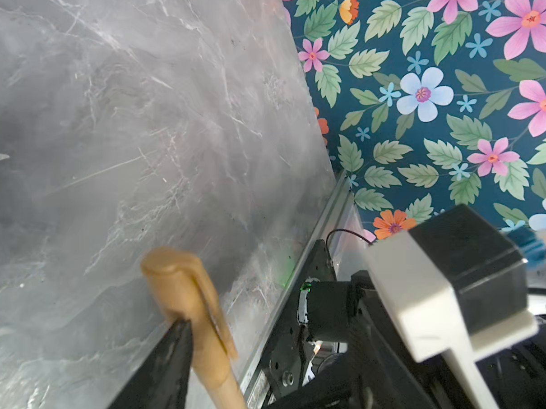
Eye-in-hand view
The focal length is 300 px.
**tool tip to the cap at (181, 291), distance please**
3.1 cm

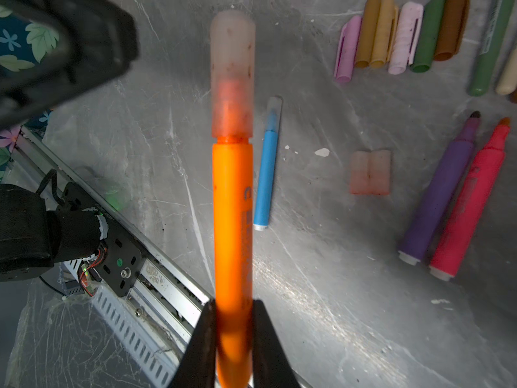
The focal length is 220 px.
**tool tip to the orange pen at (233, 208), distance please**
4.8 cm

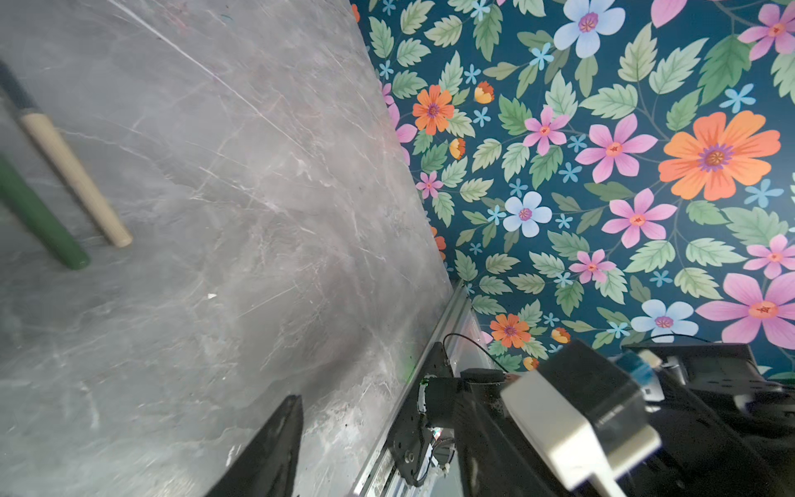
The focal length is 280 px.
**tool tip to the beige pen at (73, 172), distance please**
22.2 cm

